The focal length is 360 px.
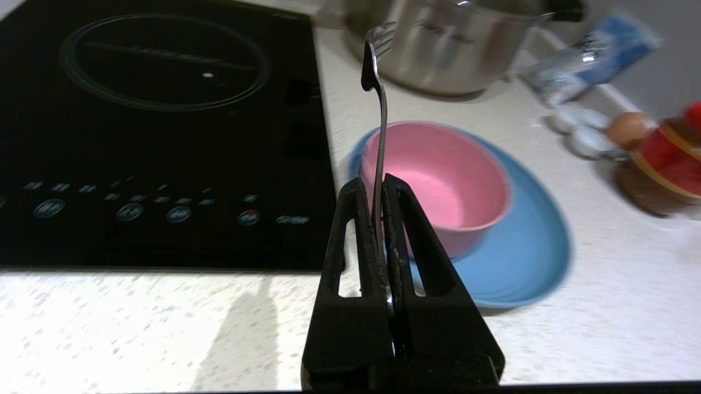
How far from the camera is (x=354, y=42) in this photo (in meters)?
0.47

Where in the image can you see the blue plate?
[526,245]

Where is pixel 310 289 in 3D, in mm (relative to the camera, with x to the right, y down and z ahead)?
(-26, 58, 235)

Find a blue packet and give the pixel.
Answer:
[597, 58]

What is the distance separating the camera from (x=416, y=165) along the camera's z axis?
0.33m

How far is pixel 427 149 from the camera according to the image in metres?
0.32

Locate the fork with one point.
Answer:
(383, 127)

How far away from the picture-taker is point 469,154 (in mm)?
308

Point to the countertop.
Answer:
(137,334)

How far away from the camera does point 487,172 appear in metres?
0.30

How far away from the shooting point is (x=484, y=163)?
11.81 inches

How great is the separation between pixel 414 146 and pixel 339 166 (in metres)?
0.07

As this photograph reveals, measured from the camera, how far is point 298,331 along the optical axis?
0.21 metres

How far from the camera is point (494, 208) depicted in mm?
279

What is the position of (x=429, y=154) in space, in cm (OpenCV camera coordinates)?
(7.1, -4.3, 32.1)

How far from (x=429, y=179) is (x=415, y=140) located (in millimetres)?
38
